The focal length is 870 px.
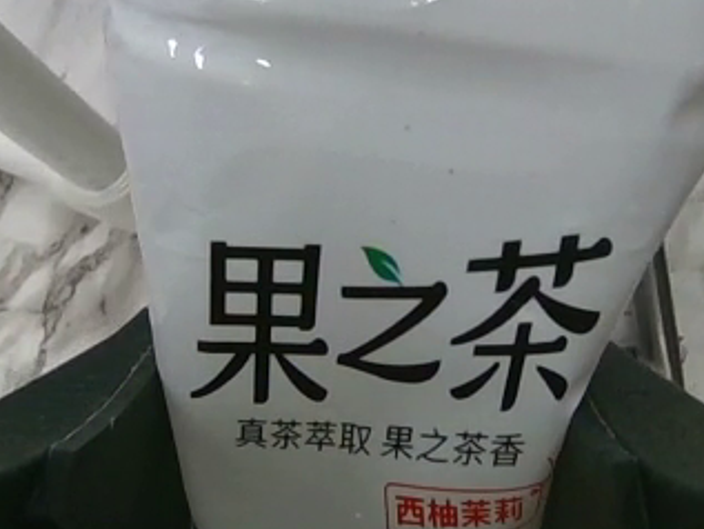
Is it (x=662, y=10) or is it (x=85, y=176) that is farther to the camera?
(x=85, y=176)

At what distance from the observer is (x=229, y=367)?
91mm

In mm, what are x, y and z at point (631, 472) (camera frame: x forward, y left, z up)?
(67, -21, -16)

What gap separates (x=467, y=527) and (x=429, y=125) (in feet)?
0.156

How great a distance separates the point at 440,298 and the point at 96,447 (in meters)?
0.034

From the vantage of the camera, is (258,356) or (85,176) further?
(85,176)

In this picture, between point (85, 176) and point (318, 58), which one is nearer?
point (318, 58)

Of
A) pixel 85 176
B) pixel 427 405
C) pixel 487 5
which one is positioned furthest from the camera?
pixel 85 176

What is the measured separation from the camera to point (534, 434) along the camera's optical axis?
0.092 metres

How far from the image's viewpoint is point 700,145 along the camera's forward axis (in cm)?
7.8

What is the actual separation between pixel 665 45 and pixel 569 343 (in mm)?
30

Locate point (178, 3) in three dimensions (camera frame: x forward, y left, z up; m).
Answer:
(0.073, 0.015, 0.022)

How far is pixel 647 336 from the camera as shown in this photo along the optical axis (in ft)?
0.973

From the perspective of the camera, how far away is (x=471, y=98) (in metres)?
0.074

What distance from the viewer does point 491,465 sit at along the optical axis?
94 mm

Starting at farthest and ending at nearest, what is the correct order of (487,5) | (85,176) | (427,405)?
(85,176) > (427,405) > (487,5)

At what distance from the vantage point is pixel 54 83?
10.92 inches

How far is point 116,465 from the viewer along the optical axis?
0.089 m

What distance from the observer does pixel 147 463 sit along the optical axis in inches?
3.89

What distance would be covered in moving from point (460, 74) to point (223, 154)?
0.074 feet

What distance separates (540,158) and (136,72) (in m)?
0.037

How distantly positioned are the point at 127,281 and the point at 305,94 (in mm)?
309

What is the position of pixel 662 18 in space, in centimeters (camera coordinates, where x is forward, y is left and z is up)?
(7.2, -2.7, 2.1)
